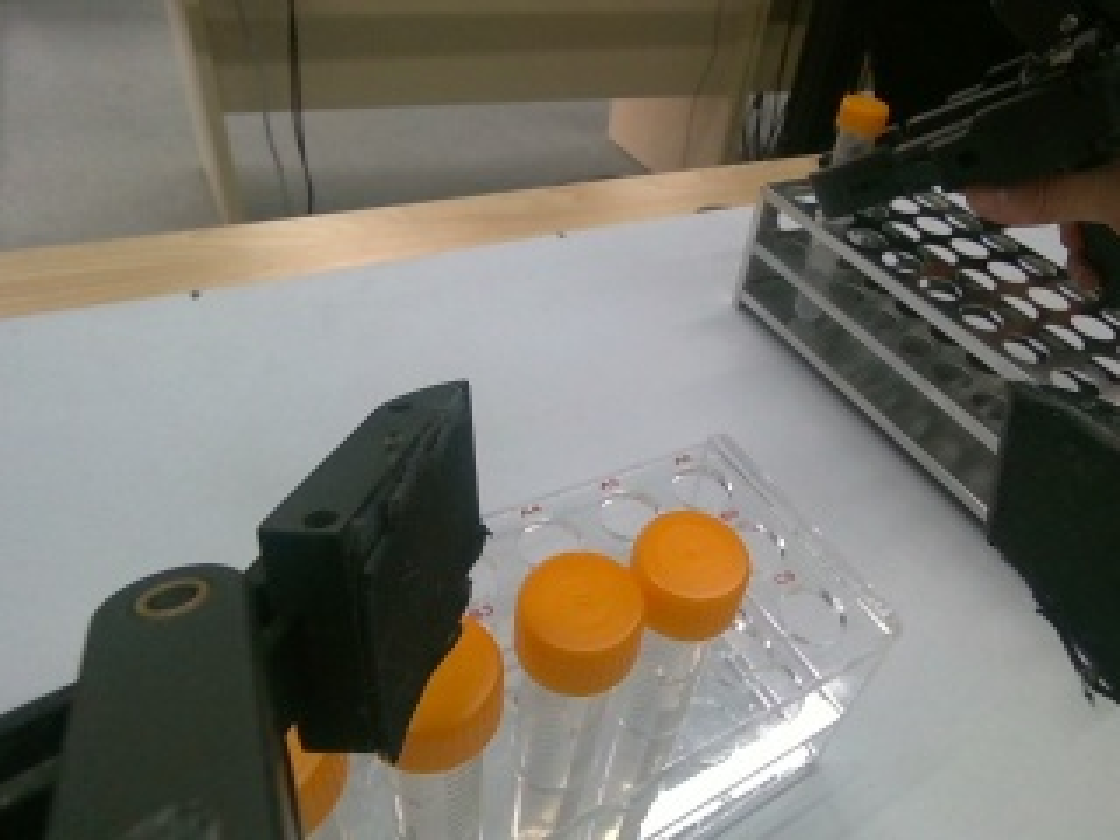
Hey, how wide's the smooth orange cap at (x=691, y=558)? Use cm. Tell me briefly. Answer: In reality, the smooth orange cap at (x=691, y=558) is 1.9 cm wide.
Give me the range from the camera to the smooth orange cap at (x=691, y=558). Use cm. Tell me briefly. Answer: The z-distance from the camera to the smooth orange cap at (x=691, y=558) is 13.1 cm.
